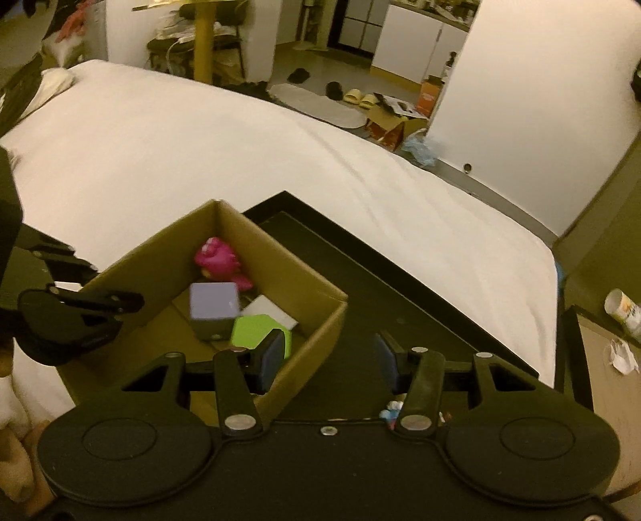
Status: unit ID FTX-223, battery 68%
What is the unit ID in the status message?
FTX-223
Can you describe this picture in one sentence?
A black gripper is held over an open box of small colourful objects and a dark tray, with a room and scattered footwear in the background.
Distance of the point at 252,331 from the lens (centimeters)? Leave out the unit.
23.2
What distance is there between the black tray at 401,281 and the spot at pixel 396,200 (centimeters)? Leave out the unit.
17.6
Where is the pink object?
The pink object is inside the open cardboard box.
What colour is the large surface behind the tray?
White
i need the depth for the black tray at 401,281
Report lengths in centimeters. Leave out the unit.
36.2
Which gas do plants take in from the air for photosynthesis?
Carbon dioxide
